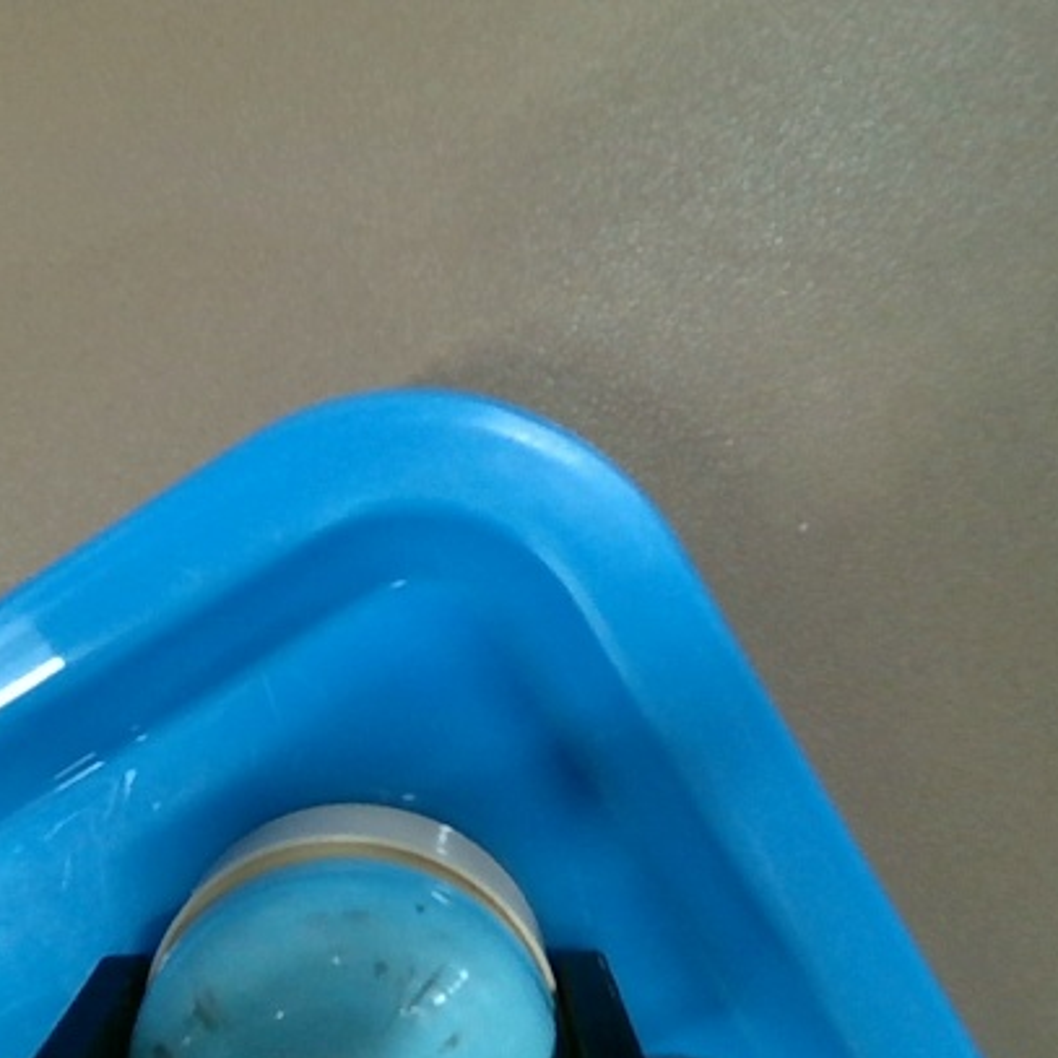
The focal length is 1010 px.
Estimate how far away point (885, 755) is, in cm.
15.1
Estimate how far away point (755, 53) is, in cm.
14.0
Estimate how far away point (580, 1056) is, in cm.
12.6
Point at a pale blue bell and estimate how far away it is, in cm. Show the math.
Pixel: (347, 1043)
Endpoints: (136, 1026), (557, 1026)
Apparent size = 557 - 136 = 421 px
Actual size ≈ 5.4 cm
Depth = focal length * actual size / apparent size = 1010 * 5.4 / 421 = 13.0 cm
